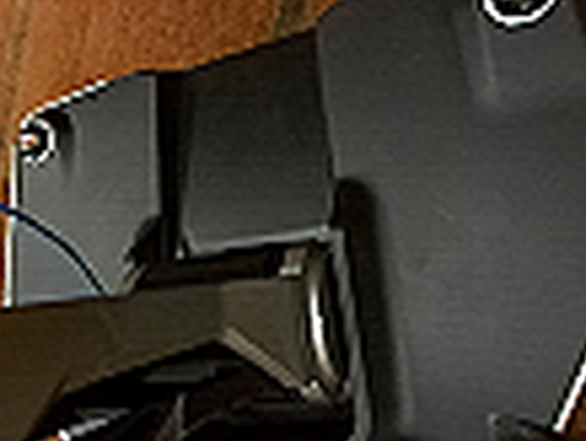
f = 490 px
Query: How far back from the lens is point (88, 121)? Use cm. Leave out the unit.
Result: 57.2
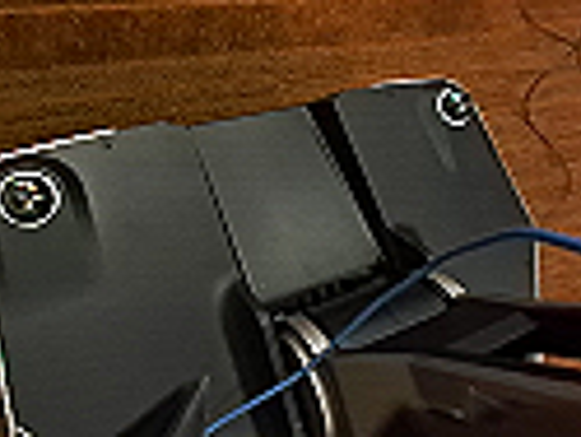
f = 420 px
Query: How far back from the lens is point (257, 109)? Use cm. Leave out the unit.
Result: 82.1
